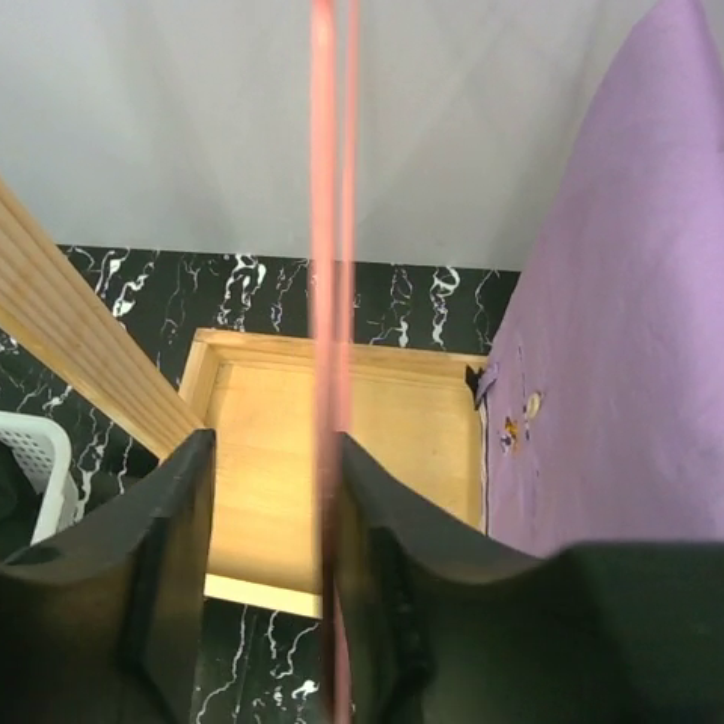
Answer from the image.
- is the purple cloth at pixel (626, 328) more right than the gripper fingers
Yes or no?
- yes
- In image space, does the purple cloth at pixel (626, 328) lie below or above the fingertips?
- above
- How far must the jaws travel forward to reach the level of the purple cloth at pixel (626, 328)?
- 3.0 in
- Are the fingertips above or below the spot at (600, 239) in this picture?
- below
